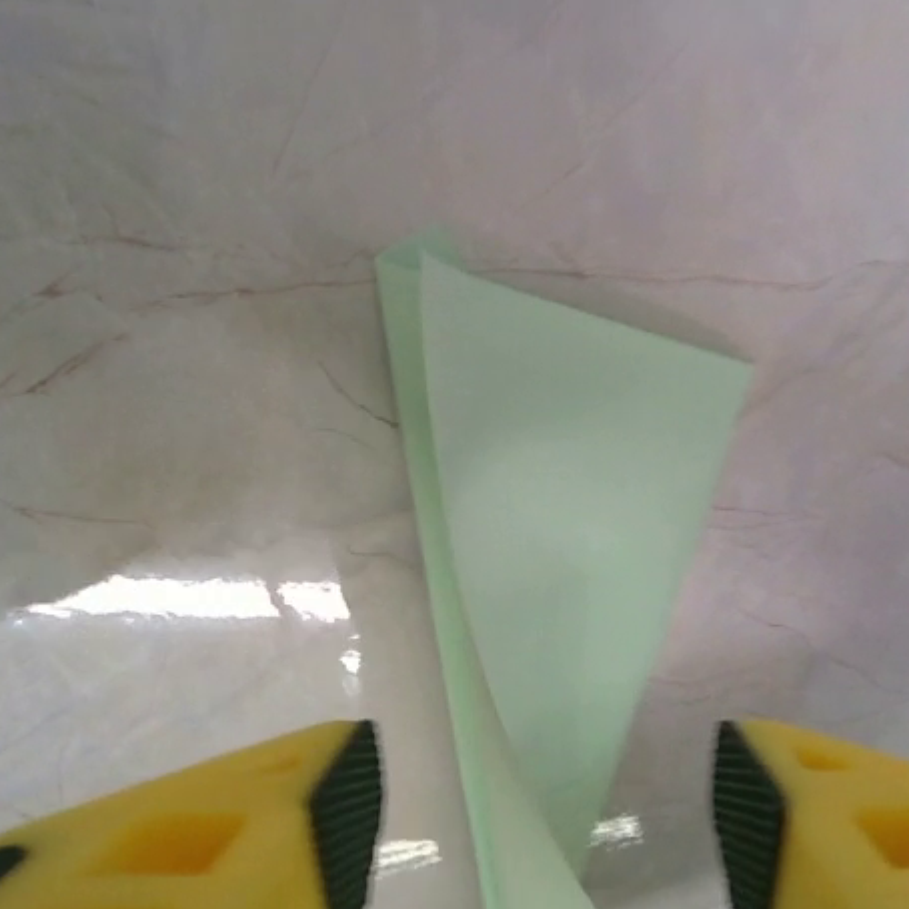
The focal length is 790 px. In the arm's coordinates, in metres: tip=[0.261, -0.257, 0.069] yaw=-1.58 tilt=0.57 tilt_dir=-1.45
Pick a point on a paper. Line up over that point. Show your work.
Paper: at (565, 431)
Going straight down, the gripper lands at: (379, 577)
Offset right in the picture ≈ 0.036 m
Offset up in the picture ≈ 0.020 m
Picture right, in the arm's axes = (cos(yaw), sin(yaw)) = (cos(-1.58), sin(-1.58)) = (-0.009, -1.000)
Picture up, in the arm's axes = (-sin(yaw), cos(yaw)) = (1.000, -0.009)
Move = offset right × picture right + offset up × picture up = 0.036 × (-0.009, -1.000) + 0.020 × (1.000, -0.009) = (0.020, -0.036) m
Goal = tip + move = (0.261, -0.257) + (0.020, -0.036) = (0.281, -0.293) m
Distance to move = √(0.020² + (-0.036)²) = 0.041 m
Lined up already (within 0.02 m)? 0.041 ≥ 0.02, so no
